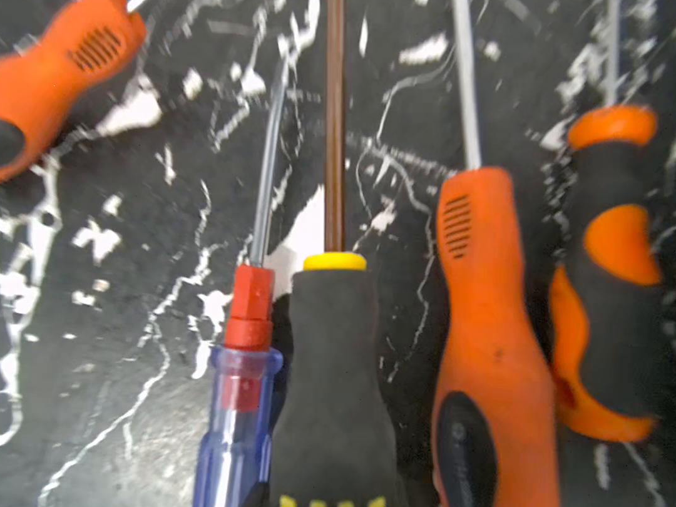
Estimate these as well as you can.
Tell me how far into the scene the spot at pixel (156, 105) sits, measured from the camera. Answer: Looks like 15.3 cm.
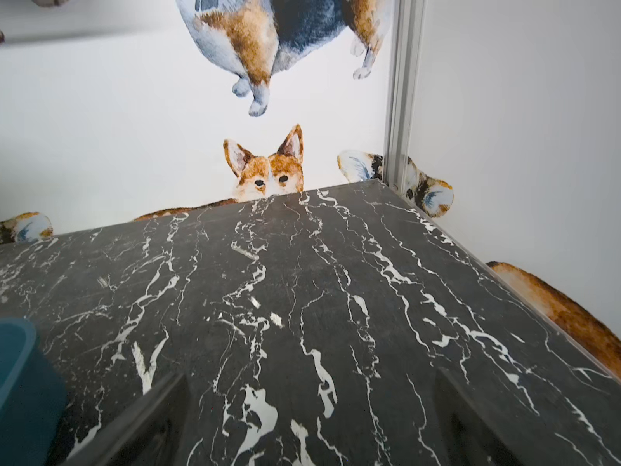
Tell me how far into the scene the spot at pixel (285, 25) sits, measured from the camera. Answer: Looks like 41.3 cm.
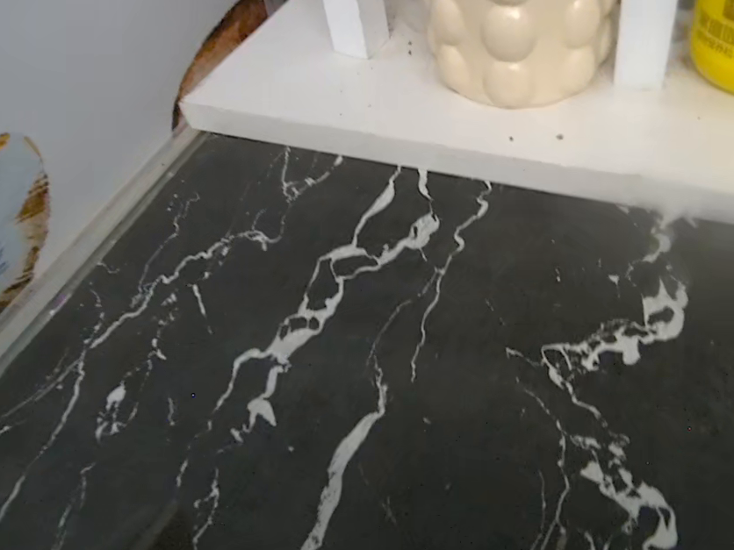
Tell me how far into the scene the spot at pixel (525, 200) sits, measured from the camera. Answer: Looks like 26.7 cm.
